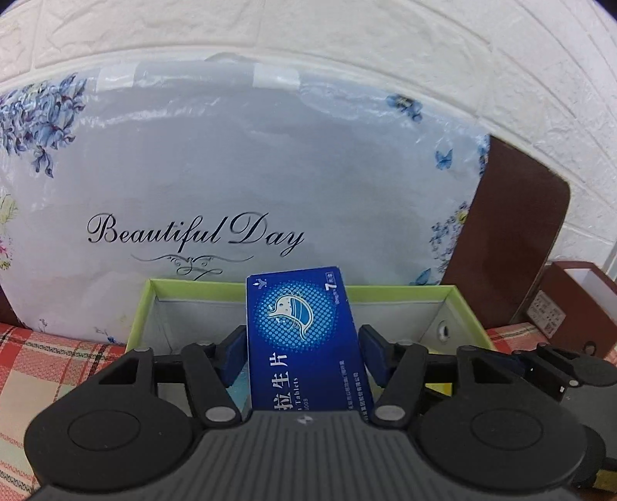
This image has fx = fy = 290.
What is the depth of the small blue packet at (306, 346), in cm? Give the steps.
Real size ≈ 5.1 cm
Opposite edges: (248, 351), (358, 342)
Size in the image = √((358 − 248)² + (351 − 342)²) = 110 px
Distance from the camera = focal length × real size / size in the image = 290 × 5.1 / 110 = 13.4 cm
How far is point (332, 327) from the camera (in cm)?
13.3
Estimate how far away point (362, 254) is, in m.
0.235
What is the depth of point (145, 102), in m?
0.139
